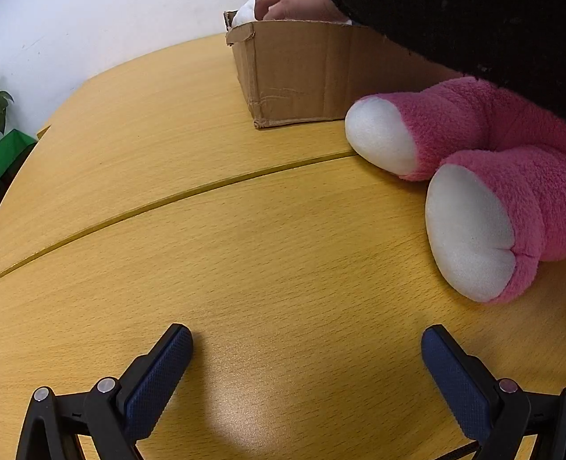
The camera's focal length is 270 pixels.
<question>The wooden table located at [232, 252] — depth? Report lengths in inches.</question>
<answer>5.7 inches.</answer>
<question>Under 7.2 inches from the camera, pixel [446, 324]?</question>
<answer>Yes.</answer>
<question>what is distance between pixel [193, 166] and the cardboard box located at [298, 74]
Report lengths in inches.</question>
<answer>4.2 inches.</answer>
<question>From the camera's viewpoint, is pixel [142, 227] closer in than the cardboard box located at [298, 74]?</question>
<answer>Yes.</answer>
